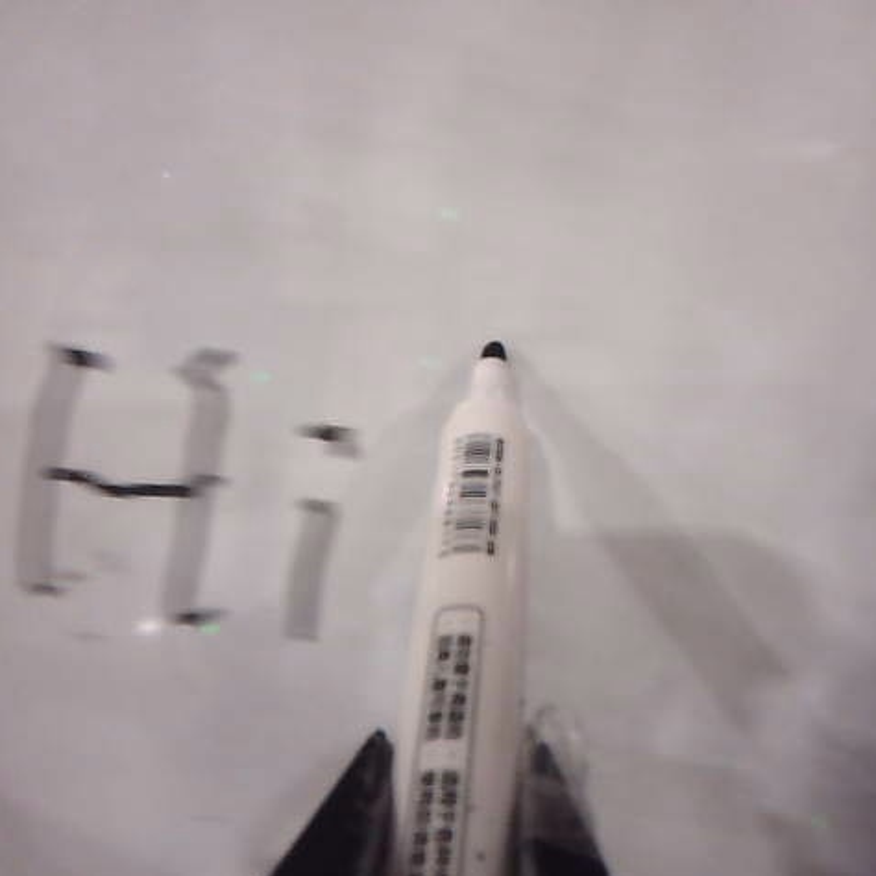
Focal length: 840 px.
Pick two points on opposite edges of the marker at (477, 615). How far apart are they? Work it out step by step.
Actual size: about 1.4 cm
Edges: (414, 612), (523, 618)
Apparent size = sqrt((523 - 414)^2 + (618 - 612)^2) = 109 px
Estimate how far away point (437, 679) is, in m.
0.098
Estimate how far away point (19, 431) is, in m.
0.201
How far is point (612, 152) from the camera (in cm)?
15.0
